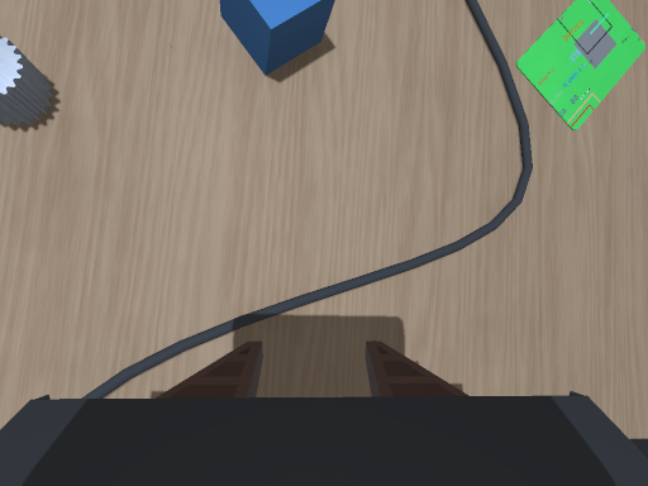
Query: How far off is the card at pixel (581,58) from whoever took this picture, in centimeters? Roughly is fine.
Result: 23
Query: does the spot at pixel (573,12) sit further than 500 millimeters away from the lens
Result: no
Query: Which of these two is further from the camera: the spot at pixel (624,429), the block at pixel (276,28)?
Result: spot at pixel (624,429)
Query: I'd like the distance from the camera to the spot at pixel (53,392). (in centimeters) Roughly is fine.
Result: 15
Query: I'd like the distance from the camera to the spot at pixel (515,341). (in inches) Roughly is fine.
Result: 8
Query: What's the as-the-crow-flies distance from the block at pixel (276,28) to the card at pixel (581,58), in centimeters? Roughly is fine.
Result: 19
